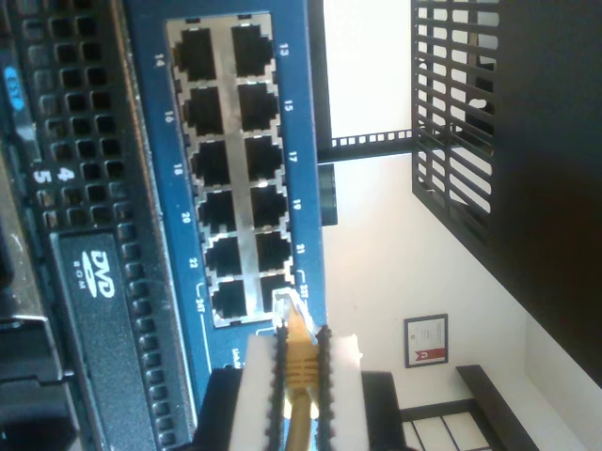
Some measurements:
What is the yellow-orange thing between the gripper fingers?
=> A network cable's plug end
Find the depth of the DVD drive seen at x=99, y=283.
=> Somewhere near 150 millimetres.
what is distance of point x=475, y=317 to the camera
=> 3554 millimetres, roughly.
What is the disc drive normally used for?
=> Reading DVDs and CDs
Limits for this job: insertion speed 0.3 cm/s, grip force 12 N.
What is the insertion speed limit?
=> The insertion speed limit is 0.3 cm/s.
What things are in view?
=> Network switch, DVD drive, yellow cable, gripper fingers, framed picture, black rack
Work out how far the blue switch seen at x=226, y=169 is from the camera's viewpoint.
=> I'd estimate 155 millimetres.
